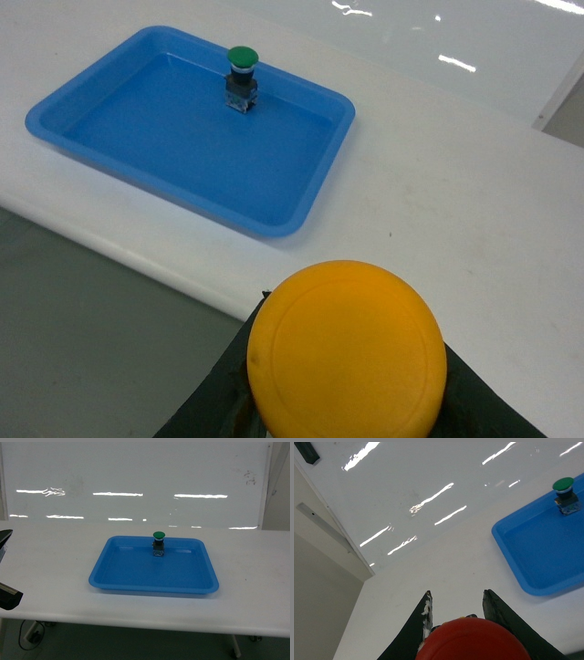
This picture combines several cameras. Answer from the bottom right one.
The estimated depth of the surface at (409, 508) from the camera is 28 in.
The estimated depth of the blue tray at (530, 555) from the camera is 15 in.
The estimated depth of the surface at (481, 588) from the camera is 16 in.
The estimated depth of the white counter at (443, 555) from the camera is 24 in.
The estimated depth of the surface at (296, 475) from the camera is 29 in.
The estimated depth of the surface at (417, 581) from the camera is 23 in.
